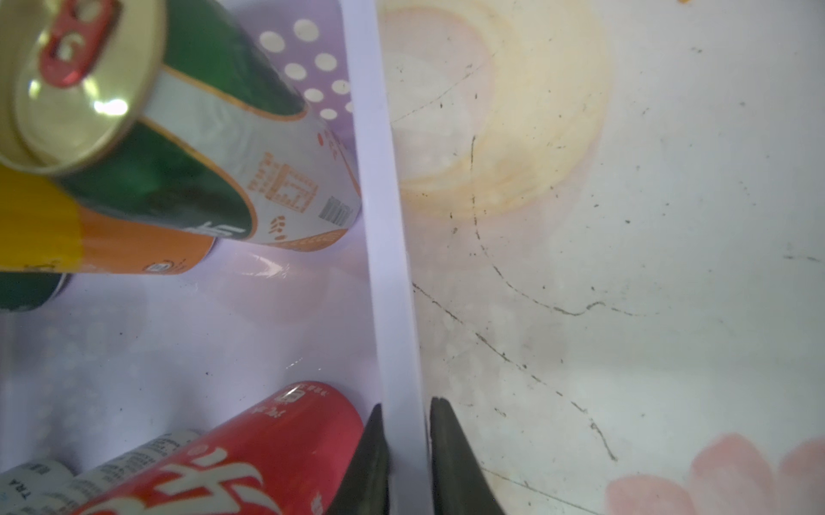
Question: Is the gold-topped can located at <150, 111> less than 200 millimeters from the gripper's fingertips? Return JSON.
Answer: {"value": true}

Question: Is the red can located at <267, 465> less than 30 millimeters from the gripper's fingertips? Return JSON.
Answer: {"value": false}

